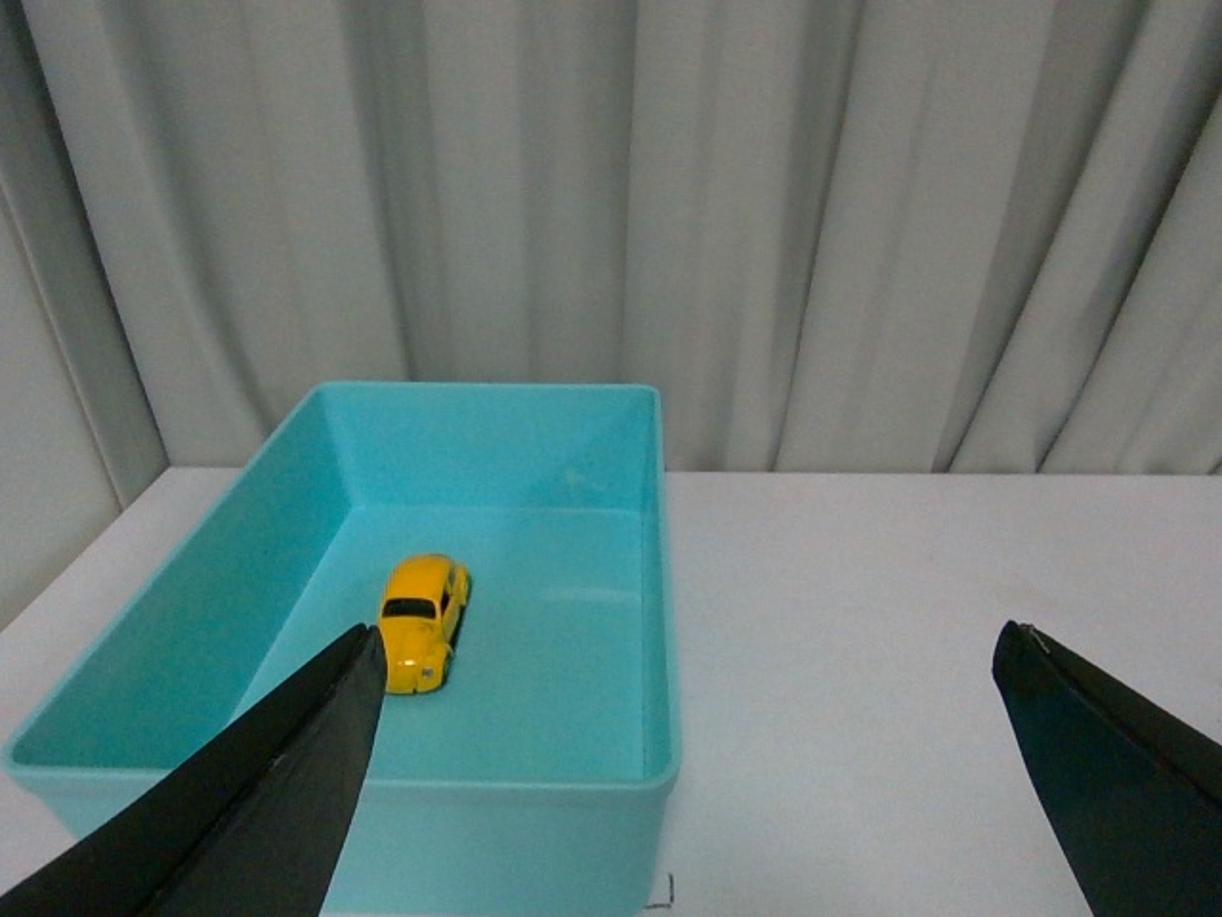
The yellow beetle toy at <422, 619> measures 4 cm across.
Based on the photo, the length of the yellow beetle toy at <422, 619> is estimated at 8 cm.
